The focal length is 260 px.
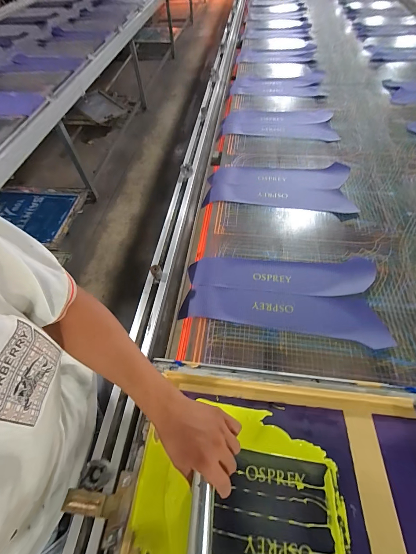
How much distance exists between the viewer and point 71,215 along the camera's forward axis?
176.4 centimetres

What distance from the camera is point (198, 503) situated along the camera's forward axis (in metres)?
0.317

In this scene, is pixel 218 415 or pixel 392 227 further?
pixel 392 227

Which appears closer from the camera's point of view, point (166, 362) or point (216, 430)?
point (216, 430)

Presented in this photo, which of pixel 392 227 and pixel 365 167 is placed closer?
pixel 392 227

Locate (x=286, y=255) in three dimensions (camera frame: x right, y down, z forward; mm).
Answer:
(204, -56, 681)

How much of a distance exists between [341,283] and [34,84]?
6.271 feet

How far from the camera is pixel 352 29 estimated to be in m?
1.856

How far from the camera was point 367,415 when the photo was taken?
1.538 feet

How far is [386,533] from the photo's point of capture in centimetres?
36.1

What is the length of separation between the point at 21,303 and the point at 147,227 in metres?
1.618

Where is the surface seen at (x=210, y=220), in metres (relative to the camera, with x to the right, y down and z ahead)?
(0.009, -0.173, 0.793)

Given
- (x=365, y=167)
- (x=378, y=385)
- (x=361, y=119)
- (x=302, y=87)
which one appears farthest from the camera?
(x=302, y=87)

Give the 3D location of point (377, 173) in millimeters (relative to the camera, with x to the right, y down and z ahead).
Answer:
(555, -342, 859)

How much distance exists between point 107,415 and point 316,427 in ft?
1.219

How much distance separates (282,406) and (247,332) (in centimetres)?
15.6

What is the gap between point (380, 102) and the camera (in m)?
1.138

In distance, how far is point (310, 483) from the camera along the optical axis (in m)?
0.411

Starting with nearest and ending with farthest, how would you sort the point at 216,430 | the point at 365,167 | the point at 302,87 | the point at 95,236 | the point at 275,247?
1. the point at 216,430
2. the point at 275,247
3. the point at 365,167
4. the point at 302,87
5. the point at 95,236

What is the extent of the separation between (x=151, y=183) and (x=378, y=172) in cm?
176.3

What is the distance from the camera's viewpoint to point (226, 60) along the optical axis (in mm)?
1561

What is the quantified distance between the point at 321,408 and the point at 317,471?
99mm

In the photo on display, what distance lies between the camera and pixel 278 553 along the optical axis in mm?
363
